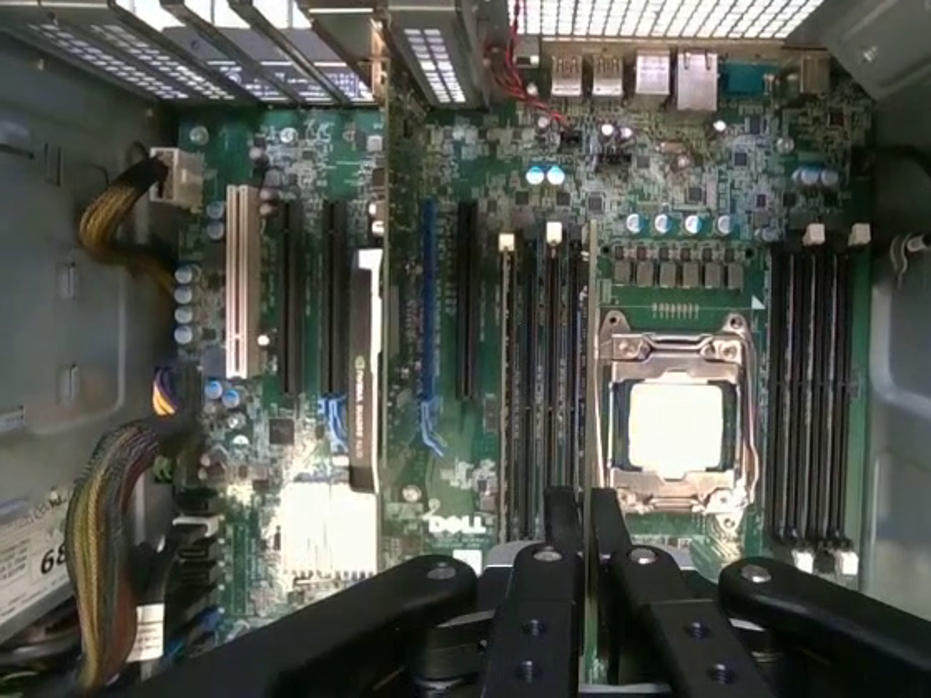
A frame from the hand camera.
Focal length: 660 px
depth of the CPU socket
[cm]
=> About 29.8 cm.
I'm wondering whether the CPU socket is less wide than 3 cm. Reply YES or NO.
=> NO.
